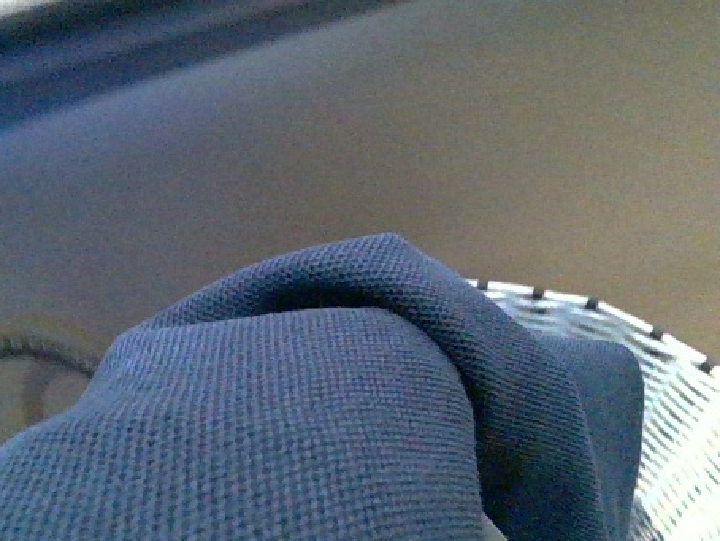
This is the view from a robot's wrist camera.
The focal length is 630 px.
Work out how far the surface at x=327, y=199 is from the camera's viewpoint. Answer in cm. Answer in JSON.
=> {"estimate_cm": 35.9}
Is the woven basket @ x=717, y=471 at a shallower depth than the navy-blue clothes @ x=273, y=491? Answer in JSON.
=> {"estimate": false}
The surface at x=119, y=295 or the surface at x=235, y=335: which one is nearer the camera? Answer in JSON.
=> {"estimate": "surface at x=235, y=335"}
is the surface at x=494, y=357 further away than 20cm from cam
Answer in JSON.
=> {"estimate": false}
